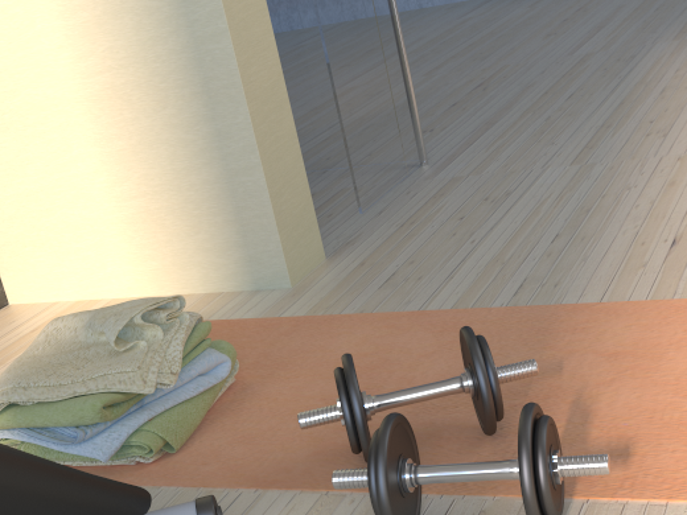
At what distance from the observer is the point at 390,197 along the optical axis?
3.40m

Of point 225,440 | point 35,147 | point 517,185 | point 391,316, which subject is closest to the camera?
point 225,440

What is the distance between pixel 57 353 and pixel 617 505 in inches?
43.7

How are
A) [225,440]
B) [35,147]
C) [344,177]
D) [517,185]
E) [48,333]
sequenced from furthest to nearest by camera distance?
[344,177] → [517,185] → [35,147] → [48,333] → [225,440]

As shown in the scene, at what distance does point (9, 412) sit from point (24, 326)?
3.06ft

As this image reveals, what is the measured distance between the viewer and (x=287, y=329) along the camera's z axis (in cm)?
252

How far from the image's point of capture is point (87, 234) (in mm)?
2988

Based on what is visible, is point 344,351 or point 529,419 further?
point 344,351

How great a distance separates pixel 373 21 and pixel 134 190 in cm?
93

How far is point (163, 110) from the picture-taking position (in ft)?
9.06

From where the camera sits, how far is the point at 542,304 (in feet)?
7.70

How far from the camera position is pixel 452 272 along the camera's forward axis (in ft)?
8.69

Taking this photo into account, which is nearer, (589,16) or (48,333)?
(48,333)

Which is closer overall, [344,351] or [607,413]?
[607,413]

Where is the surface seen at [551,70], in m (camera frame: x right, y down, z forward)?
(0.84, -0.76, 4.75)

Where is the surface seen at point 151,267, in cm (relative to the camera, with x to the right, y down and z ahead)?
(-48, 3, 294)

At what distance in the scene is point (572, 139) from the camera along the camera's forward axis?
141 inches

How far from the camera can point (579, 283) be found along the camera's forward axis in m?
2.42

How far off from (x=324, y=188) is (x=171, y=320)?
1572mm

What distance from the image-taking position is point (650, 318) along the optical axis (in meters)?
2.16

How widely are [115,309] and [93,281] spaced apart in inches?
32.4

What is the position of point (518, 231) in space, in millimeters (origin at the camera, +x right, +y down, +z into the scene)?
(423, -62, 2831)

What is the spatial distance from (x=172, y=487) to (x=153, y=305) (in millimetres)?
375
